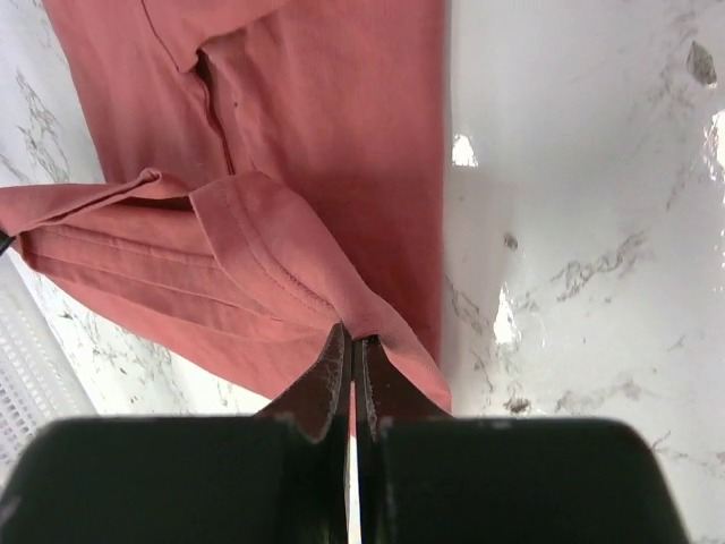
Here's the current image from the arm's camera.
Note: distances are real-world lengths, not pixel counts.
The spot at pixel (82, 41) and the spot at pixel (109, 51) are 3 centimetres apart.
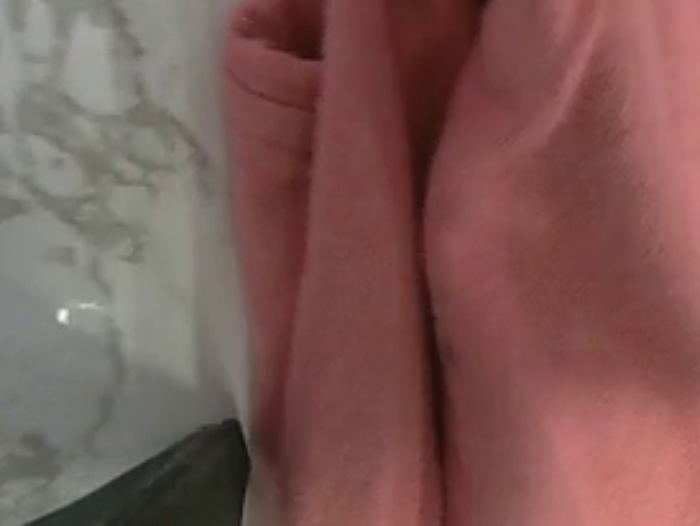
The spot at pixel (67, 162) and the spot at pixel (180, 24) are 2 centimetres apart.
